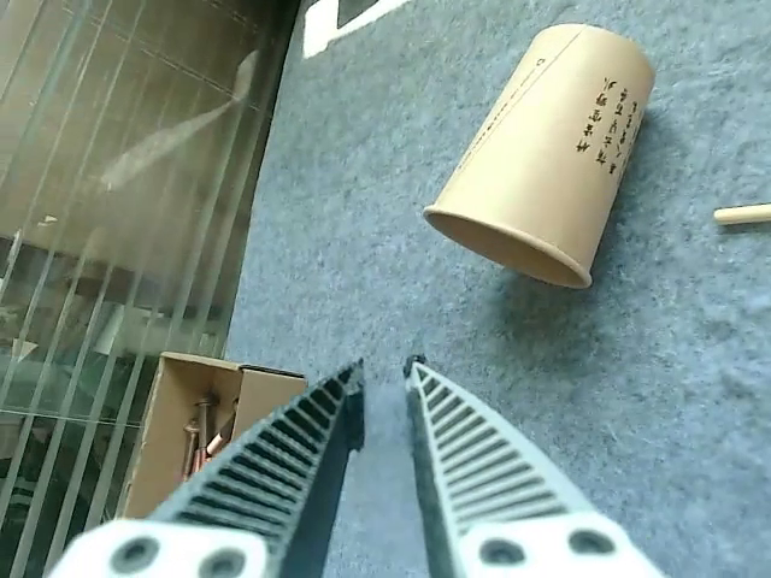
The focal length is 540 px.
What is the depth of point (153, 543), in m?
0.074
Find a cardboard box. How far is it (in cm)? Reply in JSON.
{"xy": [186, 378], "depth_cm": 47.6}
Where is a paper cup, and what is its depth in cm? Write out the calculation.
Pixel: (528, 195)
Edges: (501, 263), (593, 27)
Size in the image = sqrt((593 - 501)**2 + (263 - 27)**2) = 253 px
Physical size ~ 10.1 cm
Distance = focal length * physical size / size in the image = 540 * 10.1 / 253 = 21.6 cm
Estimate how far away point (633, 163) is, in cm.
23.2
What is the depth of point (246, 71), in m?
0.598
